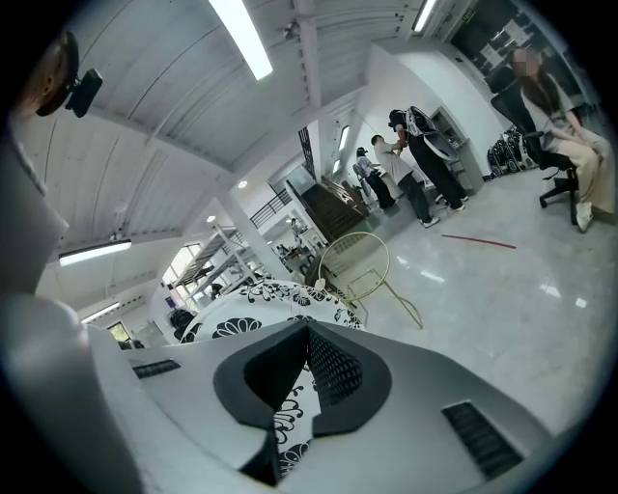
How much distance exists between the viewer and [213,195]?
2.407 metres

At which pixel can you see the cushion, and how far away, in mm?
(241, 322), 161 mm

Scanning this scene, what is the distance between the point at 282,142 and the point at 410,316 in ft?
9.922

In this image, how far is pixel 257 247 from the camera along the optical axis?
8.267ft

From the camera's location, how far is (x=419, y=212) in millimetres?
1690

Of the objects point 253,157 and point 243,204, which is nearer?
point 253,157

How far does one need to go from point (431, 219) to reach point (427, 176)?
58.5 cm

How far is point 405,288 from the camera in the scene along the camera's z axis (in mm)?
1176

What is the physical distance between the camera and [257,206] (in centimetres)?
777.2

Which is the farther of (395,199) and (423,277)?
(395,199)

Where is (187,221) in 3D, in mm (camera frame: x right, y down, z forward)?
(-2600, -539, 2553)

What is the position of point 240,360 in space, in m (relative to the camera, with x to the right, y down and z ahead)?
(-0.036, 0.060, 0.061)

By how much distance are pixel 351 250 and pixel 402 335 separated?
1.807 m

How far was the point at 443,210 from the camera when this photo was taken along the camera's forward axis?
5.492 feet

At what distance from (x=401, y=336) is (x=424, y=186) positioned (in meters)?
2.489

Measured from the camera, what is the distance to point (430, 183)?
186.9 cm

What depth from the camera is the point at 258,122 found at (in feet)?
5.933

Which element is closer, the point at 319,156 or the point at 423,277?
the point at 423,277
